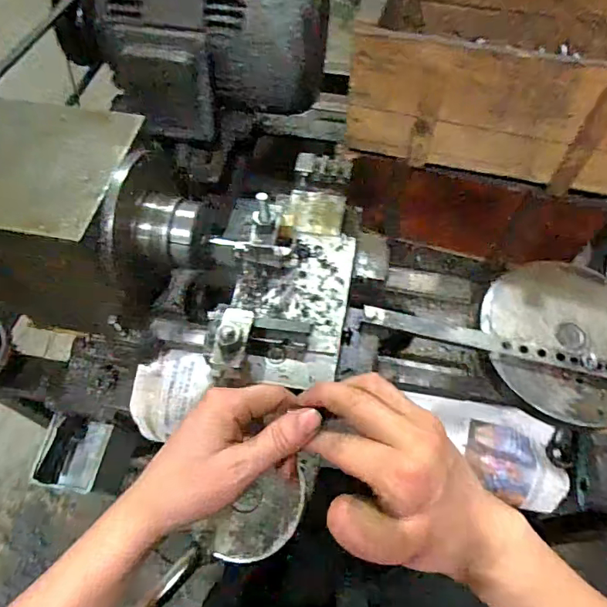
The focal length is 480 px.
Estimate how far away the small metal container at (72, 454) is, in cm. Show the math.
Edge pixels: (84, 417), (58, 490)
Real span ~ 10.4 cm
Span in pixels = sqrt((84 - 58)**2 + (490 - 417)**2) = 77 px
Depth = focal length * real span / span in pixels = 480 * 10.4 / 77 = 64.8 cm
